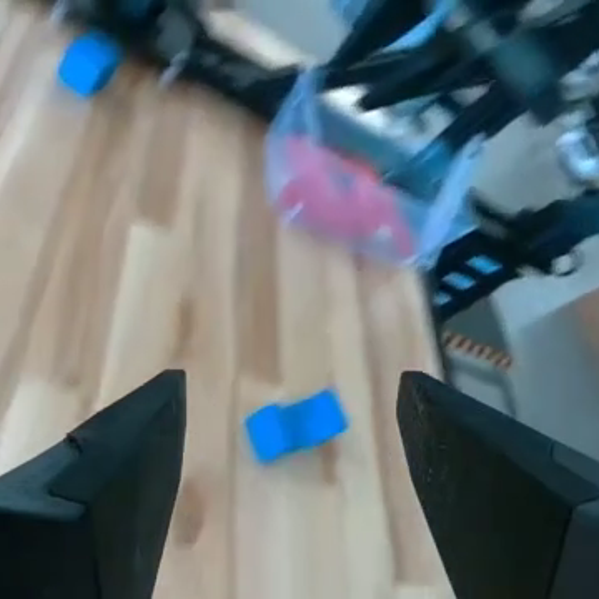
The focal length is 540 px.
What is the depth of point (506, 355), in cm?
234.8
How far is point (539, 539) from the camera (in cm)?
6.6
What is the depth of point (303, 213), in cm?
49.5
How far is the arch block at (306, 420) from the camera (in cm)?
36.4
